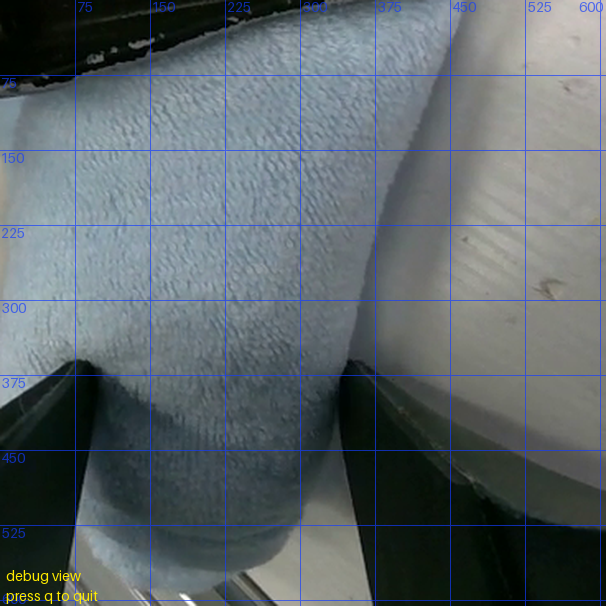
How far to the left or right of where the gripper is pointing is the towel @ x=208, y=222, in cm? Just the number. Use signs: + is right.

-0.1

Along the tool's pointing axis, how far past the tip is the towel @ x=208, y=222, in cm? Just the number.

0.7

